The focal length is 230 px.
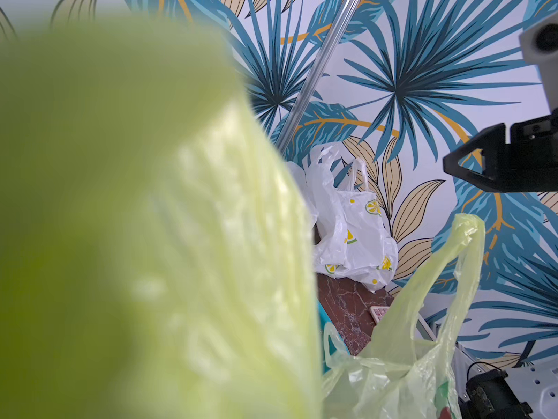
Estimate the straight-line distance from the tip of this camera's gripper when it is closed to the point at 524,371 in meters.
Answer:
0.535

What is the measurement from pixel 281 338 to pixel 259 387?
0.069 ft

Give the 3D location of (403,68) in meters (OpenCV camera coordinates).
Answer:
(0.348, -0.372, 0.683)

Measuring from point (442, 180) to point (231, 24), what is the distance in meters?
0.651

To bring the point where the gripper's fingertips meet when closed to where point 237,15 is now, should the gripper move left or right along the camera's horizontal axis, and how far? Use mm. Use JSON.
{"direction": "left", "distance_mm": 84}

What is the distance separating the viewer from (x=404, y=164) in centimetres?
72.0

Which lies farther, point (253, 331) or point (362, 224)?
point (362, 224)

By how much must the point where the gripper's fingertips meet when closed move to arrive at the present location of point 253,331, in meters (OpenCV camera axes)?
(-0.005, -0.004, 0.000)

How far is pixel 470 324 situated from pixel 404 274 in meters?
0.203

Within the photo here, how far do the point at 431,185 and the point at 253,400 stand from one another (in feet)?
2.539

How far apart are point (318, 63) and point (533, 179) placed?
700mm

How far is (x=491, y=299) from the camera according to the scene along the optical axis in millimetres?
674

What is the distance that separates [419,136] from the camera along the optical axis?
0.688 m

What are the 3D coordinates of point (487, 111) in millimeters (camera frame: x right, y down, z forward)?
(509, -225, 608)

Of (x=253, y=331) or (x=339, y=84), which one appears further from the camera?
(x=339, y=84)

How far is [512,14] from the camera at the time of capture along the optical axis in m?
0.559

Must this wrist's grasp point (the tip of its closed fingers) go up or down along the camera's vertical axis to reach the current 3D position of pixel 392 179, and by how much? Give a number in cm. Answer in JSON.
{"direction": "up", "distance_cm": 13.5}

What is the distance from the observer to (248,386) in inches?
2.63

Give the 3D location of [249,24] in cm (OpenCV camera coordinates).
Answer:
(-6.8, -39.3, 52.9)

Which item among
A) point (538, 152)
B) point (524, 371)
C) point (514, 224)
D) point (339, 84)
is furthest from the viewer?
point (339, 84)

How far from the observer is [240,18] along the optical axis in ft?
1.645

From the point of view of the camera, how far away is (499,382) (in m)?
0.417

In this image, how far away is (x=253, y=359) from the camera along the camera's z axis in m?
0.077

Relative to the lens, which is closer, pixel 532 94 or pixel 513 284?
pixel 532 94

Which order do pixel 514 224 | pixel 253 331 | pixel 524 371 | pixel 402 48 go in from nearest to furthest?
pixel 253 331, pixel 524 371, pixel 514 224, pixel 402 48

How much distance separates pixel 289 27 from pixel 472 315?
2.963 ft

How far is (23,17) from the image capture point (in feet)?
0.889
